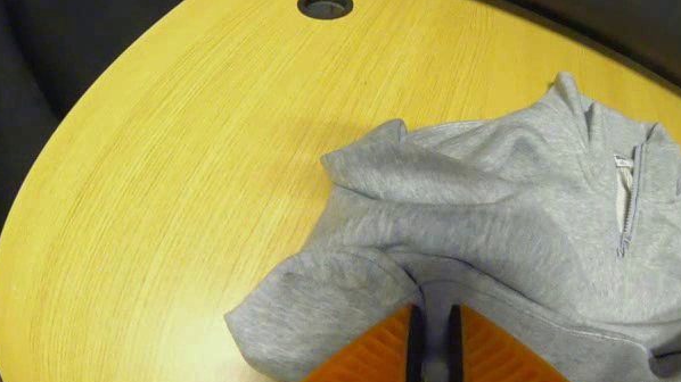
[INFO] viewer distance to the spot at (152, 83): 270mm
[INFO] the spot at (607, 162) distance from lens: 236mm
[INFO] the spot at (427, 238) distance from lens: 192mm
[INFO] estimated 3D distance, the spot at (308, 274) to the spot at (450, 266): 75mm
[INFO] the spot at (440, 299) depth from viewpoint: 165mm
